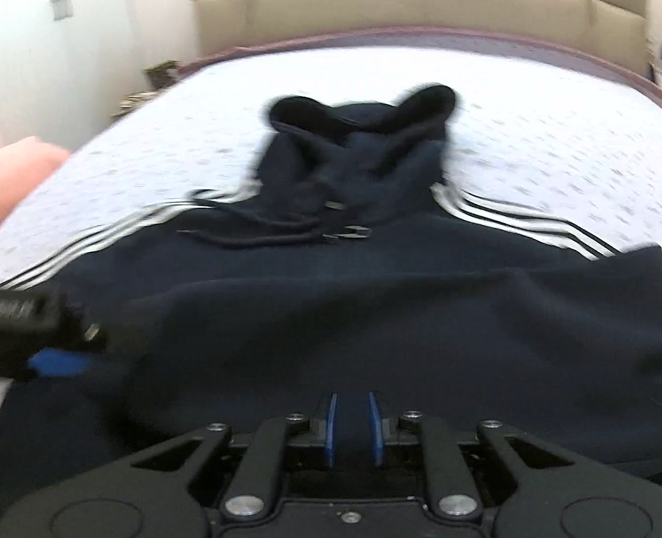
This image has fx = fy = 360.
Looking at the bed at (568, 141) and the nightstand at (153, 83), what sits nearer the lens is the bed.
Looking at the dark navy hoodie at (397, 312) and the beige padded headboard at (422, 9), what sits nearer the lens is the dark navy hoodie.
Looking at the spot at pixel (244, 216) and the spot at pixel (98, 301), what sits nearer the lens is the spot at pixel (98, 301).
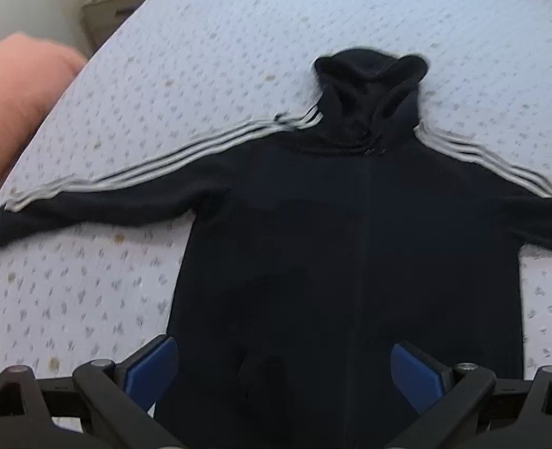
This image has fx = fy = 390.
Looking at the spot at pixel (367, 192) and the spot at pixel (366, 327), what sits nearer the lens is the spot at pixel (366, 327).
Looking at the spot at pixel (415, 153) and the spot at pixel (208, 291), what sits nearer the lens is the spot at pixel (208, 291).
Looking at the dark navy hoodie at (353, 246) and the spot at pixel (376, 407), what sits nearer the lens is the spot at pixel (376, 407).
